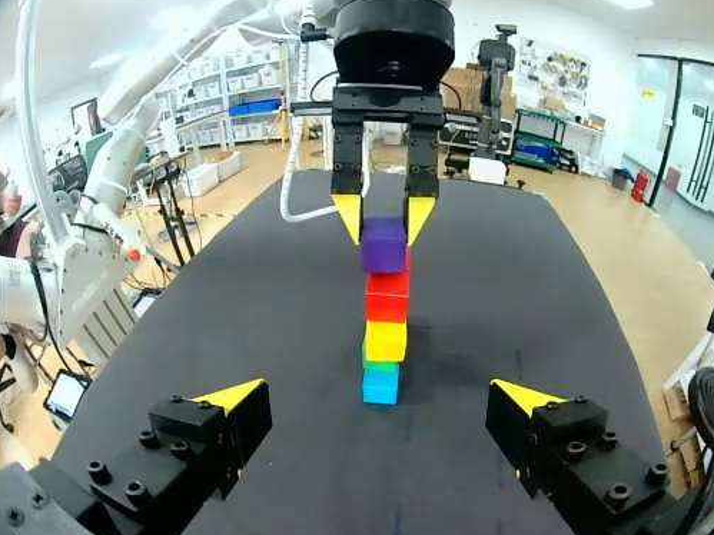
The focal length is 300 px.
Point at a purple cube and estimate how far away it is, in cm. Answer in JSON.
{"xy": [384, 243], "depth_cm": 20.5}
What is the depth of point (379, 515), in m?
0.18
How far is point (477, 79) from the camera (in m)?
2.93
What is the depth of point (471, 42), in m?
2.82
